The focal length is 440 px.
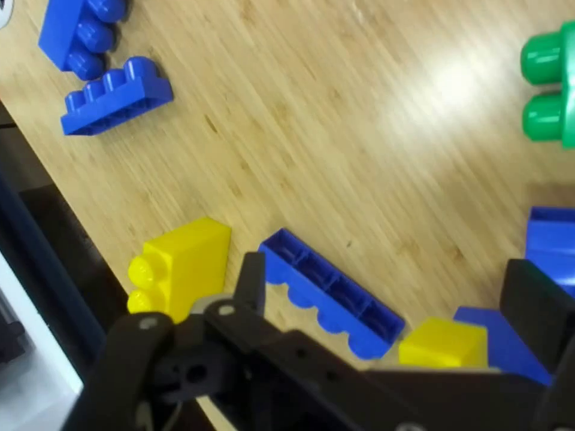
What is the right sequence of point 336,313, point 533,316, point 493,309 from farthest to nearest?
point 336,313 > point 493,309 > point 533,316

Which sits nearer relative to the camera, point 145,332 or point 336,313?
point 145,332

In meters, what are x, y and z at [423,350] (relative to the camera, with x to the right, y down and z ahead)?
(0.065, 0.065, 0.208)

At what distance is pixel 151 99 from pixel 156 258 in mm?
136

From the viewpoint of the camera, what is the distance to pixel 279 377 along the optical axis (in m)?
0.09

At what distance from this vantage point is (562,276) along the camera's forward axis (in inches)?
9.20

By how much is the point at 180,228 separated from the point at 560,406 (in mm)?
352

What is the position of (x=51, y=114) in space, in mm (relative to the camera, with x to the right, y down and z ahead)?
(-265, -114, 510)

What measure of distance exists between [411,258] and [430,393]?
0.25m

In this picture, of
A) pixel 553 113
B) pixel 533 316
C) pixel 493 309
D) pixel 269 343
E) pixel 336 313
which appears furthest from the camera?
pixel 336 313

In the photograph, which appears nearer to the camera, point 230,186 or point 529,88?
point 529,88

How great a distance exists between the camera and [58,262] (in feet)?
2.11

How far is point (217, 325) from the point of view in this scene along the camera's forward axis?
10.9 cm

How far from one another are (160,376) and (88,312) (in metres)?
0.59

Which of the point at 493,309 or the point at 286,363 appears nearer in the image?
the point at 286,363

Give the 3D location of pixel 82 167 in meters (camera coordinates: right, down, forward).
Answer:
(-0.233, -0.055, 0.516)

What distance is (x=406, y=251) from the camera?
33.0 cm

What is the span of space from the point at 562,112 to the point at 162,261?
11.52 inches

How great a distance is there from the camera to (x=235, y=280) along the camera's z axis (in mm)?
433

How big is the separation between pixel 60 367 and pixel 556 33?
682 mm

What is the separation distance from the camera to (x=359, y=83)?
303 mm

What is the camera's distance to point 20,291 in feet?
2.04

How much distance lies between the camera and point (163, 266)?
0.36 meters
